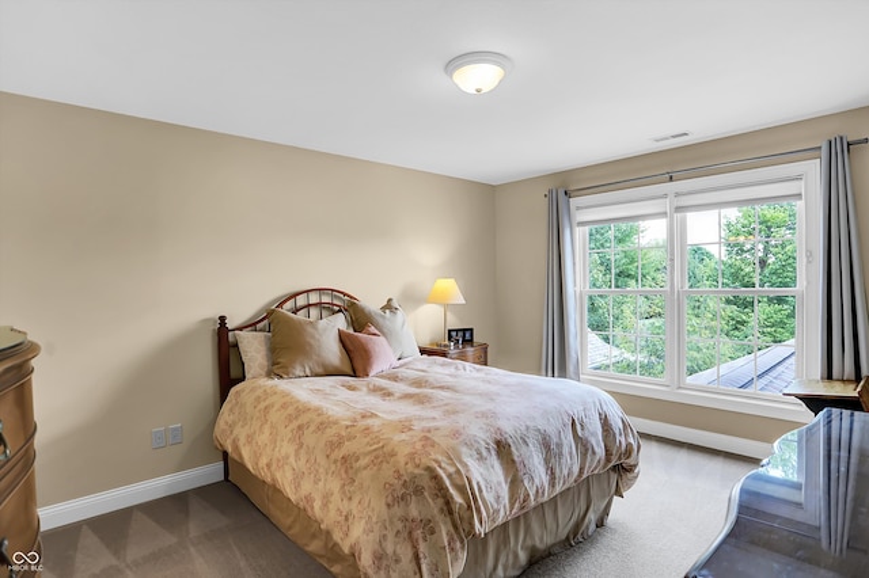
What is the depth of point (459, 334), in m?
4.535
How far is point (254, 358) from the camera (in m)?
3.146
